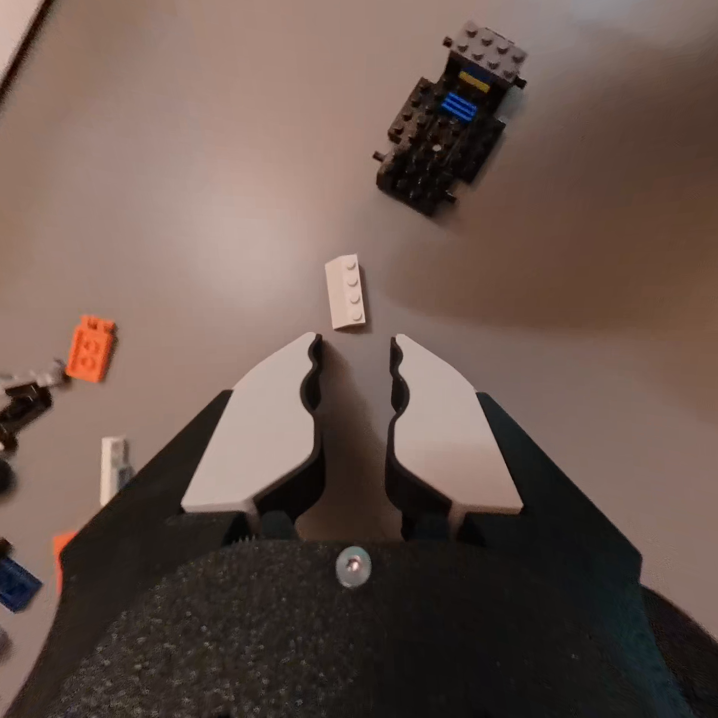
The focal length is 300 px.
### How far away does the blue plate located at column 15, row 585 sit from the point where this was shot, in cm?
about 14.3 cm

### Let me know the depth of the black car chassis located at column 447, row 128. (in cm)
about 15.1 cm

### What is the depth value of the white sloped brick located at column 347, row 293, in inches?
about 5.8 in

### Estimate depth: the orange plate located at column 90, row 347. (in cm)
about 14.7 cm

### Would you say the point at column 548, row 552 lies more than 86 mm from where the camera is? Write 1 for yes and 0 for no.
0

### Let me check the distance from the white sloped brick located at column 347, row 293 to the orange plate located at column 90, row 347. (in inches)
about 5.1 in

